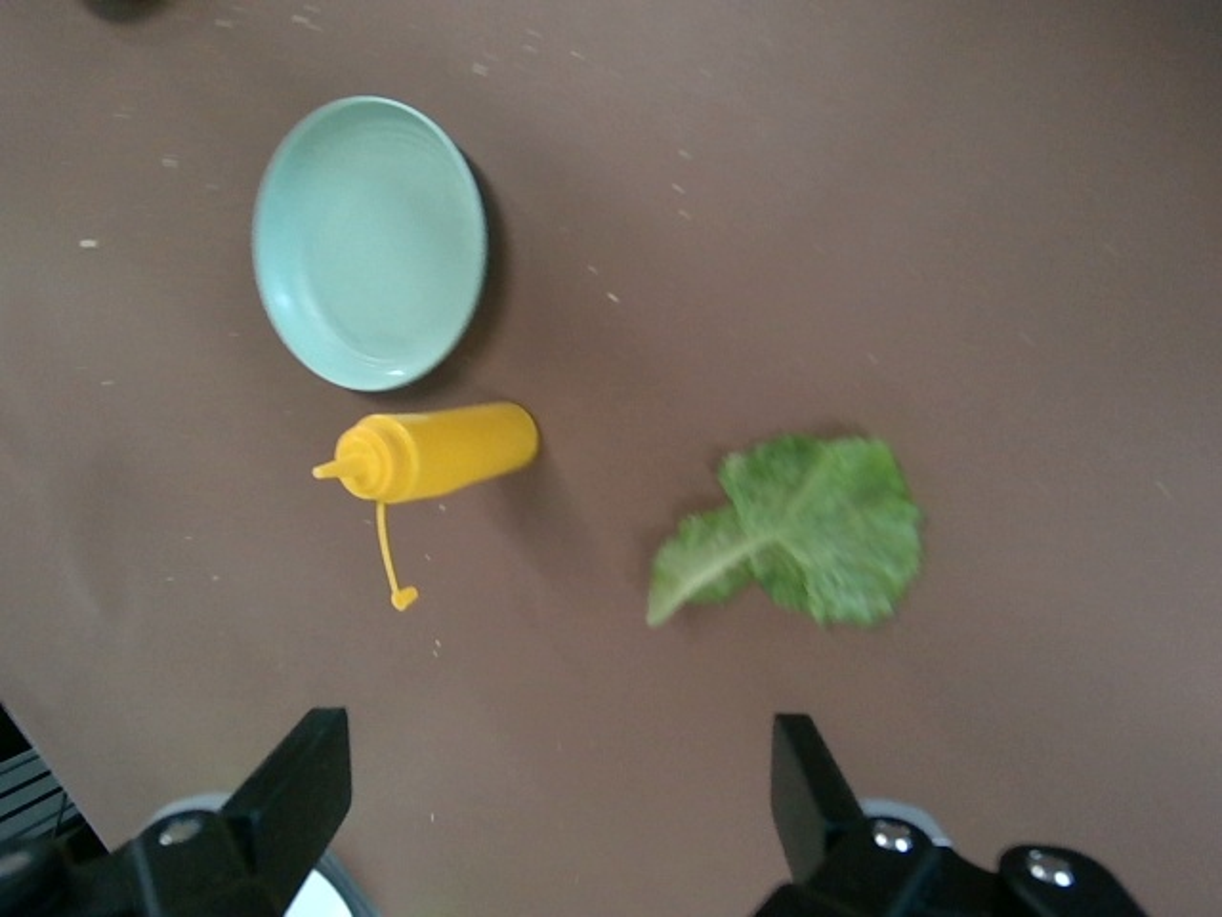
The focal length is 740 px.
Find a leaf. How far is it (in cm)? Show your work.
Position in the image: (821, 520)
Edges: (678, 531), (919, 531)
Apparent size = 919 - 678 = 241 px
Physical size ≈ 13.9 cm
Distance from the camera = focal length · physical size / apparent size = 740 · 13.9 / 241 = 42.7 cm
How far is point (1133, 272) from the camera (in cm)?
36.4
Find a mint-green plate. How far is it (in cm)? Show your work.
Position in the image: (371, 230)
Edges: (369, 98), (369, 390)
Apparent size = 390 - 98 = 292 px
Physical size ≈ 19.7 cm
Distance from the camera = focal length · physical size / apparent size = 740 · 19.7 / 292 = 49.9 cm
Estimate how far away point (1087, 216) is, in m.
0.37
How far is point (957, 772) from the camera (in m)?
0.43
